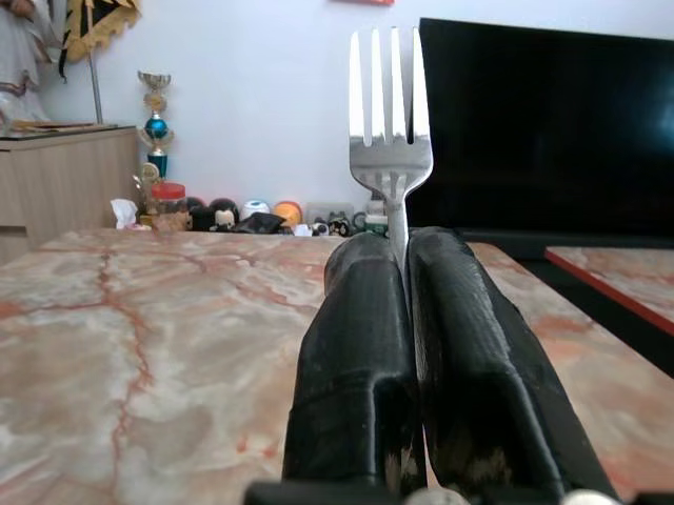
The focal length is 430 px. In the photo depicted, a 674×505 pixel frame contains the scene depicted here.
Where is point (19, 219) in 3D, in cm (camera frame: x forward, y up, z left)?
(85.0, 6.2, 63.8)

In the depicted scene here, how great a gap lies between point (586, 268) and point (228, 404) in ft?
2.362

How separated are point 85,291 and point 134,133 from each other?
916mm

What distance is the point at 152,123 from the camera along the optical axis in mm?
1322

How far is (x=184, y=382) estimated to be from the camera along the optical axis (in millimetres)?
407

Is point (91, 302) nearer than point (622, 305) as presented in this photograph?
Yes

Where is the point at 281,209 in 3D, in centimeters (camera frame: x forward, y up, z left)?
(139.6, 13.1, 17.8)

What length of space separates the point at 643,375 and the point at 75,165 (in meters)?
1.154

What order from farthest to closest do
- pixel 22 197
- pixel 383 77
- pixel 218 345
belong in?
1. pixel 22 197
2. pixel 218 345
3. pixel 383 77

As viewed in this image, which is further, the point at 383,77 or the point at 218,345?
the point at 218,345

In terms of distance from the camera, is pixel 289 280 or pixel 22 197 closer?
pixel 289 280

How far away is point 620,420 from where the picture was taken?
1.293 feet

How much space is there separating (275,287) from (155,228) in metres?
0.772

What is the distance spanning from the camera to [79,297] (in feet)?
1.868

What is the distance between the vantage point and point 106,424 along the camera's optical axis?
0.349m

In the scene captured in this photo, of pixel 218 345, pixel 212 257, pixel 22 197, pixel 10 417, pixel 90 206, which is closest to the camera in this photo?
pixel 10 417

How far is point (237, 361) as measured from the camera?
44.7 centimetres

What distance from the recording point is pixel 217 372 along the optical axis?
0.425 metres

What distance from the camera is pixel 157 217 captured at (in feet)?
4.200

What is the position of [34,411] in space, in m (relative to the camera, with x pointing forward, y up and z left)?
(0.357, -0.137, 0.255)

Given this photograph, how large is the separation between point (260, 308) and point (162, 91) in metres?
1.051

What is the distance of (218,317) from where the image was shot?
0.538 m

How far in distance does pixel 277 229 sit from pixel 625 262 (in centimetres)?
83.8
